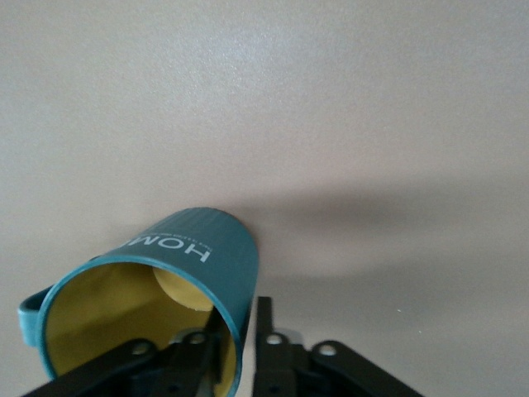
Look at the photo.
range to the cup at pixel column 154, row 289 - 20.7 cm
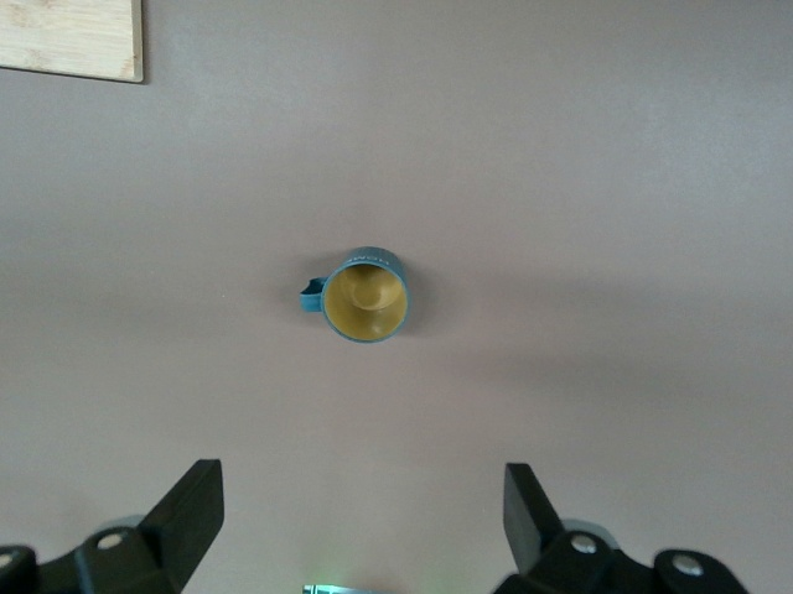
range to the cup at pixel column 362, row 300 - 54.6 cm
